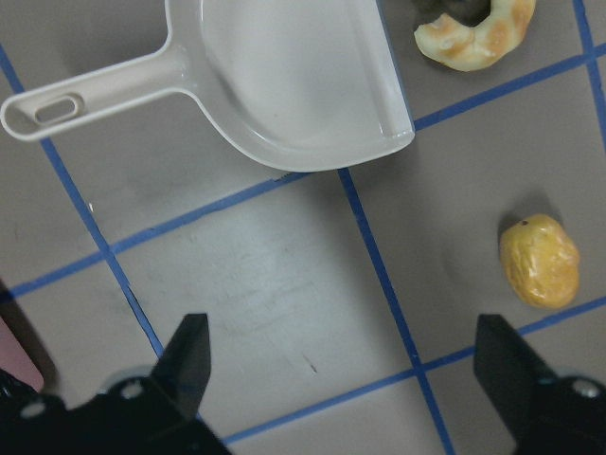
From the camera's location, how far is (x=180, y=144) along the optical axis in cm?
40.2

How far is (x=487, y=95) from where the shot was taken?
0.40m

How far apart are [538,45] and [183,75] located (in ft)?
1.03

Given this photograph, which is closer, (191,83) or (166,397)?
(166,397)

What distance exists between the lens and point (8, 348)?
1.372 ft

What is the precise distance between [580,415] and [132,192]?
1.285 ft

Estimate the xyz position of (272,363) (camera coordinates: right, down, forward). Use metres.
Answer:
(-0.035, 0.136, 0.434)

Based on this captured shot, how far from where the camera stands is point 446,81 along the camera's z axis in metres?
0.40

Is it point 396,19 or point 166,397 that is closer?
point 166,397

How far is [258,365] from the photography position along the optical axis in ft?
1.42

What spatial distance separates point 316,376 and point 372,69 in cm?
29.4

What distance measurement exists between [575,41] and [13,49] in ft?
1.65

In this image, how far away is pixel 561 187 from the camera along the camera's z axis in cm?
41.3

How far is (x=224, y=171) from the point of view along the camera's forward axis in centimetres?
40.5

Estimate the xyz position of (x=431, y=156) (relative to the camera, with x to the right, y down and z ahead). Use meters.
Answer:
(0.115, -0.065, 0.406)

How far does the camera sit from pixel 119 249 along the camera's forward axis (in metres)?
0.41

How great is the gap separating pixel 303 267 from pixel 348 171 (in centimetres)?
10.1

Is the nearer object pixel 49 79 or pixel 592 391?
pixel 592 391

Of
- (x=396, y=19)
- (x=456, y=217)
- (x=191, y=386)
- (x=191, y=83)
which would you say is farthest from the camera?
(x=456, y=217)

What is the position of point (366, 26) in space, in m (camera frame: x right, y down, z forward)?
(0.050, -0.168, 0.367)

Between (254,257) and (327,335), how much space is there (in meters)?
0.10

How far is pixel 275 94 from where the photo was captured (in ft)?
1.24

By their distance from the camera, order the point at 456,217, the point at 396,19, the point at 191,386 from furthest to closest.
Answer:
1. the point at 456,217
2. the point at 396,19
3. the point at 191,386
